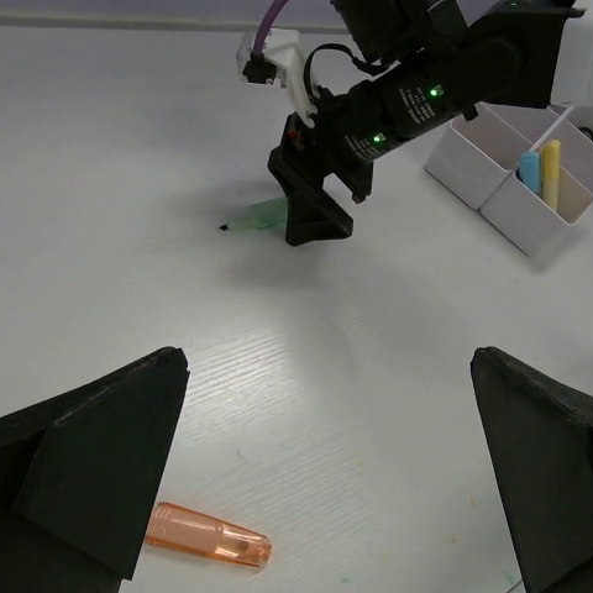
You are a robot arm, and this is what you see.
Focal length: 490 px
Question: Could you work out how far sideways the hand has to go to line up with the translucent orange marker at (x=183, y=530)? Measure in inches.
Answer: left by 4.0 in

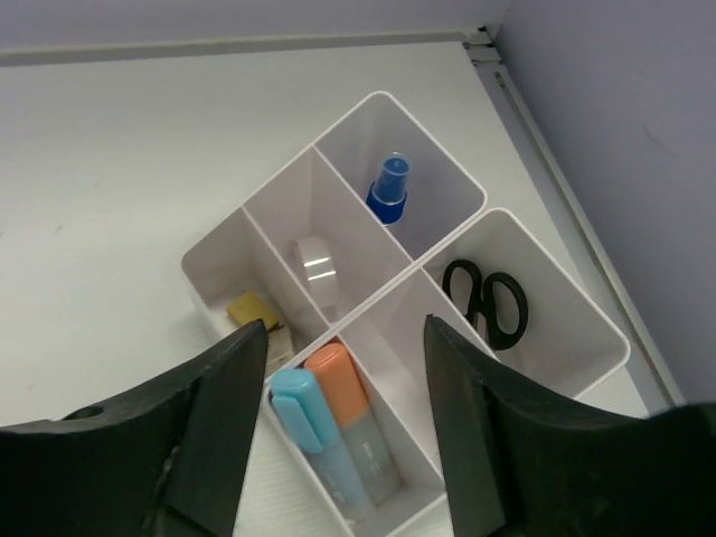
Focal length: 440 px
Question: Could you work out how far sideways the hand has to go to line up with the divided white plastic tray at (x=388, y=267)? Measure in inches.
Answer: right by 0.9 in

